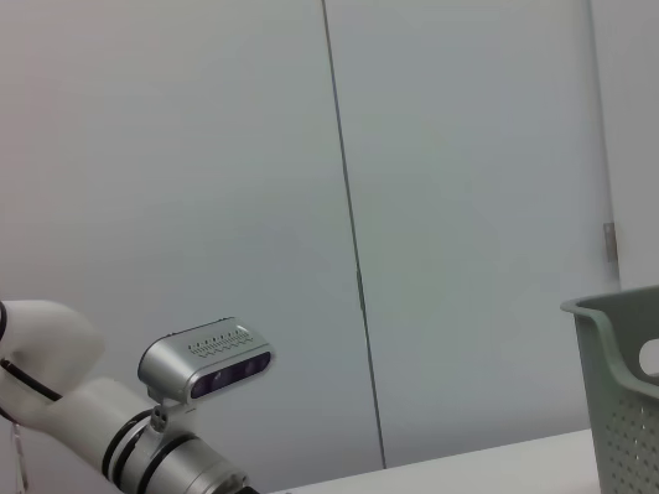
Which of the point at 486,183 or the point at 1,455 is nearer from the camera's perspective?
the point at 486,183

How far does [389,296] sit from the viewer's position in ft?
2.891

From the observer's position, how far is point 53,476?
2.871 feet

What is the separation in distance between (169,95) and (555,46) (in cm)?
44.5

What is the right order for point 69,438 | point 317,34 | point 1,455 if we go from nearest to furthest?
point 69,438 < point 317,34 < point 1,455

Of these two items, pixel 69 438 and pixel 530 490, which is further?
pixel 530 490

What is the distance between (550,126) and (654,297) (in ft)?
1.248

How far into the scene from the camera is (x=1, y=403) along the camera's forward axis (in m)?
0.510

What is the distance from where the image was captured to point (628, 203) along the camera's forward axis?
843 millimetres

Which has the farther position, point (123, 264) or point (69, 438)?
point (123, 264)

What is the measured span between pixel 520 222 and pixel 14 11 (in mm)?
619

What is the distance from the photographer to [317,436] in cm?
89.1

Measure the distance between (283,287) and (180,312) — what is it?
12.2 cm

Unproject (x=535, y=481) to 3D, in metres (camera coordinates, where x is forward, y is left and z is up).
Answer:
(0.712, -0.196, -0.223)

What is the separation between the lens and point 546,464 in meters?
0.749

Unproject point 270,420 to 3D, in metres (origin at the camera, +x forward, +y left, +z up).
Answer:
(0.888, 0.069, -0.205)

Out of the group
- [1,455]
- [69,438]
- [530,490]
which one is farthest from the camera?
[1,455]

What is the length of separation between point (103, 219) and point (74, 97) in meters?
0.140

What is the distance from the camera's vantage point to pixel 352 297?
0.881 m

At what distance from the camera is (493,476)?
738 mm

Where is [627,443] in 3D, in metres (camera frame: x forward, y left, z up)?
(0.453, -0.181, -0.120)

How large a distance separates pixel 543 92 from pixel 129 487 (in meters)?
0.630

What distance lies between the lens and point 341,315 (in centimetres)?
88.2
